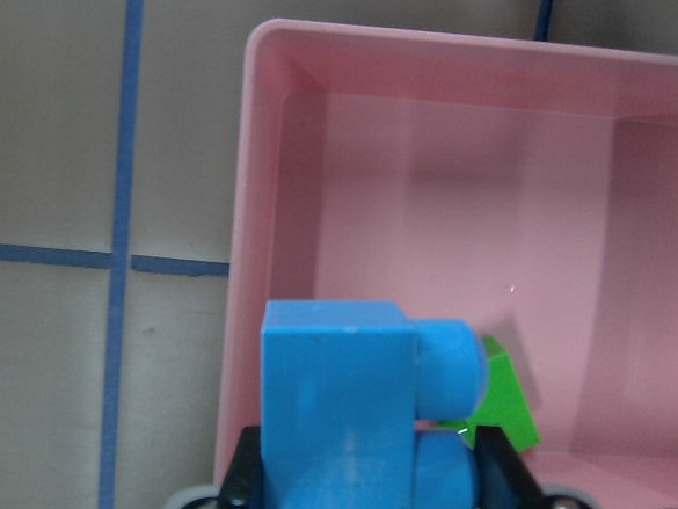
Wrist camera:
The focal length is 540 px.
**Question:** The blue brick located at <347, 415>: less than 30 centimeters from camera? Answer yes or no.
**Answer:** Yes.

